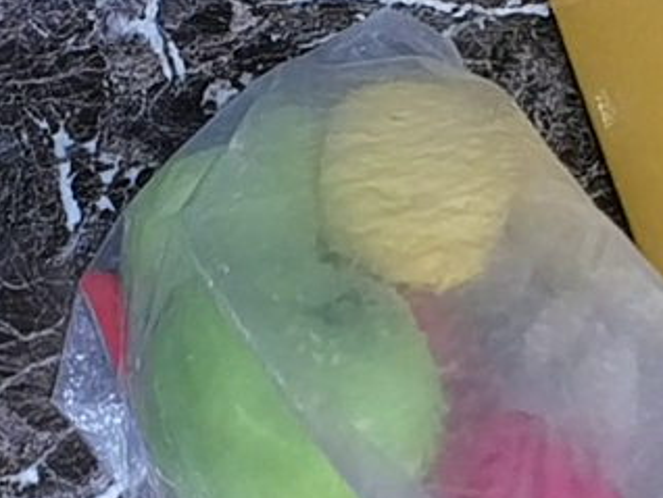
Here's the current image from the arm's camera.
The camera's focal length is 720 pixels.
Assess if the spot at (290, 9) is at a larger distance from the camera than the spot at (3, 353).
yep

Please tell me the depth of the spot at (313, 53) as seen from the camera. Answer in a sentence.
Measured from the camera, the spot at (313, 53) is 0.289 metres away.

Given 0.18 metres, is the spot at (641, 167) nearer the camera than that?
nope

